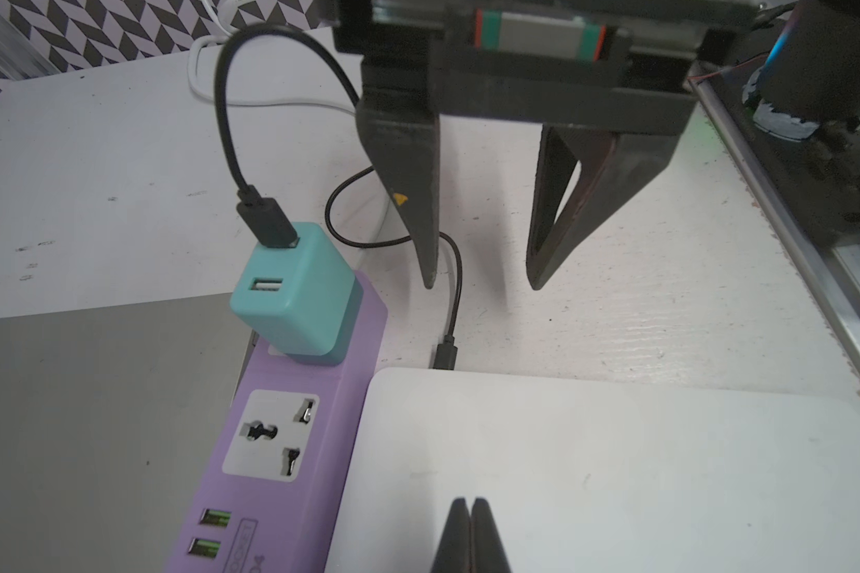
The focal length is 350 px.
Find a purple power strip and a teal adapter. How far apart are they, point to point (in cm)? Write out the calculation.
Purple power strip: at (275, 536), depth ≈ 12.2 cm
Teal adapter: at (299, 292), depth ≈ 12.4 cm
Gap across the image ≈ 8.1 cm
Depth gap = 12.4 - 12.2 = 0.2 cm
Straight-line distance = √(gap across the image² + depth gap²) = √(8.1² + 0.2²) = 8.1 cm
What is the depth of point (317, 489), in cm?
13.0
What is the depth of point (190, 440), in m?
0.17
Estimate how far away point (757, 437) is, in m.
0.14
